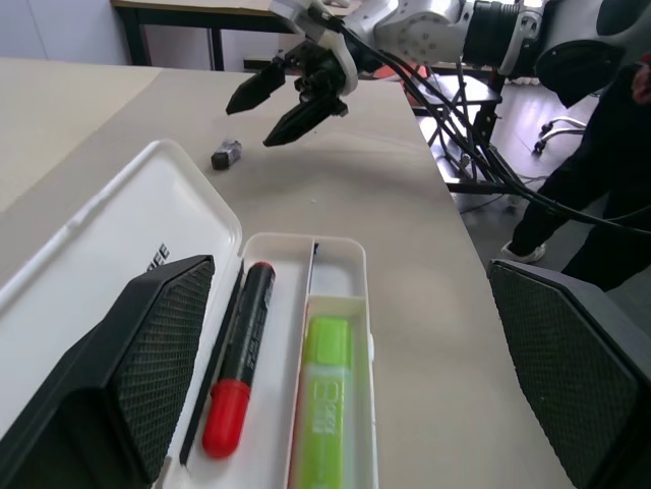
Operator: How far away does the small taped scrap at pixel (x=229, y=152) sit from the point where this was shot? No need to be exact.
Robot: 376 millimeters
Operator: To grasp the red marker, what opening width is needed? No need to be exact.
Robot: 15 millimeters
